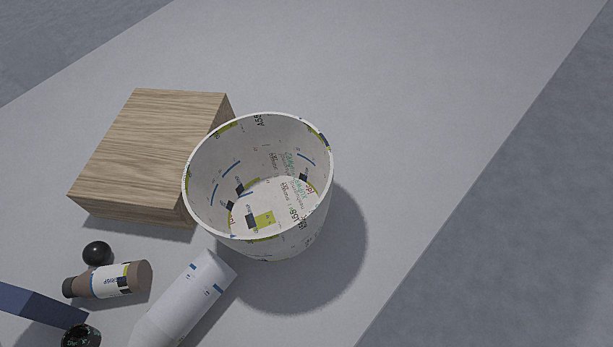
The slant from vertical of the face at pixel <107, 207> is 0°.
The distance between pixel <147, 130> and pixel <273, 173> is 9.0 inches.
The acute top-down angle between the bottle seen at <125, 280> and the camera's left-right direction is 7°.
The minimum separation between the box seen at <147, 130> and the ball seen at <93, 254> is 1.8 inches.
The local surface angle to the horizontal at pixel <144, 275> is 90°.
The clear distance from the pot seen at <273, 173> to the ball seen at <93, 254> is 6.8 inches.
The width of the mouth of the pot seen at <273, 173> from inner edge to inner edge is 7.6 inches.
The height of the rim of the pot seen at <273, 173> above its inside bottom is 5.1 inches.
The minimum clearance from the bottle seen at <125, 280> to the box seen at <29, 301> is 0.3 inches.
